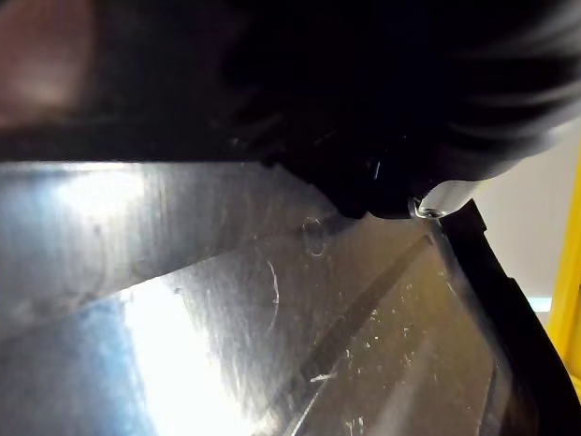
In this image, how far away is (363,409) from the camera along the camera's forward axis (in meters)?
0.080

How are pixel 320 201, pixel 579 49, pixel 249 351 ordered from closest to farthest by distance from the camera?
pixel 579 49 < pixel 249 351 < pixel 320 201

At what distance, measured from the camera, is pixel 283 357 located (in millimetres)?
68

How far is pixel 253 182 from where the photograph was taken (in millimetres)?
69

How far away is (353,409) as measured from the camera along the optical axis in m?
0.077

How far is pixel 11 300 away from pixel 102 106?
3.1 centimetres

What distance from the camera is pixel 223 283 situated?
0.195 ft

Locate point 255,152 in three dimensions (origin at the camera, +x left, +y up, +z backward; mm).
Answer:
(8, 16, -68)

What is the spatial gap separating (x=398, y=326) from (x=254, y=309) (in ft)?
0.218

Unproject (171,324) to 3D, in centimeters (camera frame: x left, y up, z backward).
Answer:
(2.2, -1.9, -5.2)

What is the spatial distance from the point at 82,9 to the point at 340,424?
10.0 centimetres

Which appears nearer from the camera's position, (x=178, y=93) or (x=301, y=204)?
(x=178, y=93)

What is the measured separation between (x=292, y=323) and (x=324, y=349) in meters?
0.014

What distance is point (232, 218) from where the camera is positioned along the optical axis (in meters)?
0.063

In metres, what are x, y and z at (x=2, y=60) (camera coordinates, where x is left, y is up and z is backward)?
(0.039, 0.021, -0.039)

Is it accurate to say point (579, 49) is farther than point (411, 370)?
No

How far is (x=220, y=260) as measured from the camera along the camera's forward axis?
6.0 centimetres

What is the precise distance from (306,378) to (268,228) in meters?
0.039

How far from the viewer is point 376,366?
3.57 inches

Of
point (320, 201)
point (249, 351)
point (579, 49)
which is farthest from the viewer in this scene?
point (320, 201)

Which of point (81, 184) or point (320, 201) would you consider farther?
point (320, 201)

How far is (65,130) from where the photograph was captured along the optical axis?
0.145ft

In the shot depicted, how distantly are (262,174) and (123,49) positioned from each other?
3.5 cm
